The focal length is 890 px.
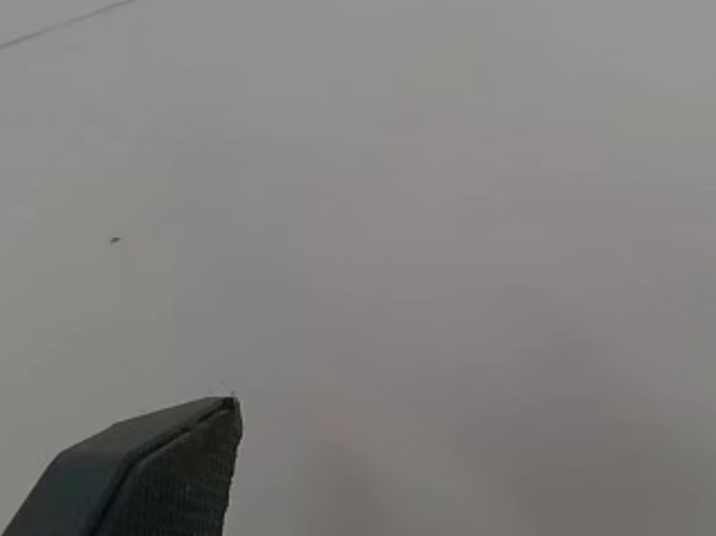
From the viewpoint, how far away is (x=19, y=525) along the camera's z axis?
68 millimetres

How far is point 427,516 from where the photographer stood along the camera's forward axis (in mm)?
131

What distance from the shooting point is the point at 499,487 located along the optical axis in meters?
0.13

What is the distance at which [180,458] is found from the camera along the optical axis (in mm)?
85

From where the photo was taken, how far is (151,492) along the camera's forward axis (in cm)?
7.6

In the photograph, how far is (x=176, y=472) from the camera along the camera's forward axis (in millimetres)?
83

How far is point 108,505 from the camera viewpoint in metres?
0.07
